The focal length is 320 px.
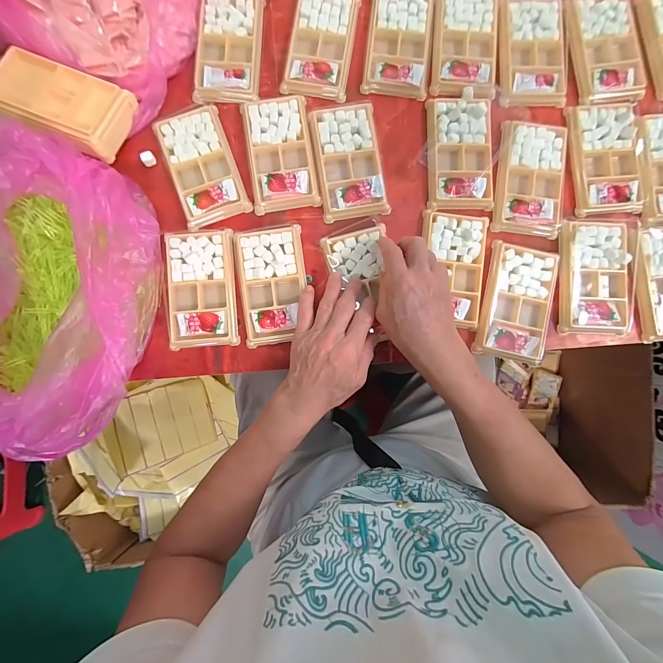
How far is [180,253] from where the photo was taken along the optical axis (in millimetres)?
376

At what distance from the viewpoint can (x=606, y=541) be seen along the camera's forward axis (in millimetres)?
260

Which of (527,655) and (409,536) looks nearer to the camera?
(527,655)

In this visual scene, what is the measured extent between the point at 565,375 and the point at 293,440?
819mm

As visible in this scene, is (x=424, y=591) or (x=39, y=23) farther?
(x=39, y=23)

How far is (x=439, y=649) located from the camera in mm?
170

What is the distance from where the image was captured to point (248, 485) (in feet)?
1.054

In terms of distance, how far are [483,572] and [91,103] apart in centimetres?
57.1

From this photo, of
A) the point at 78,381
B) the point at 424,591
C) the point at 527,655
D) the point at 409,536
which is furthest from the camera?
the point at 78,381

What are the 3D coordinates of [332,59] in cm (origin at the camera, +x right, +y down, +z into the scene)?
(0.1, -33.9, 40.1)

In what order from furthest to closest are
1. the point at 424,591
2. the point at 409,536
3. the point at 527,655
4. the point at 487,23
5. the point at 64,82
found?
the point at 487,23 → the point at 64,82 → the point at 409,536 → the point at 424,591 → the point at 527,655

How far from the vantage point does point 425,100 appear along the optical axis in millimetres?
402

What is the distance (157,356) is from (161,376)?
2.5 centimetres

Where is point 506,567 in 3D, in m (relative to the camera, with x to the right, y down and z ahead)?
(0.112, 0.150, 0.204)

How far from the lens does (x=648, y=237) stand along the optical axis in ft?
1.256

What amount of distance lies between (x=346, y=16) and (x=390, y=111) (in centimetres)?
13.0

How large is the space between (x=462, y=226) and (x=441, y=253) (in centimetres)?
4.0

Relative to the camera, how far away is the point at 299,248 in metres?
0.383

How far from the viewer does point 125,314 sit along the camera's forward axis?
13.93 inches

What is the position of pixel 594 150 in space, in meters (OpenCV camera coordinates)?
(0.320, -0.220, 0.391)

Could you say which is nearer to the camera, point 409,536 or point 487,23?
point 409,536

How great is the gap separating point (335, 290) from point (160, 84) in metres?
0.321

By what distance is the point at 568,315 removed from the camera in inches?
15.01
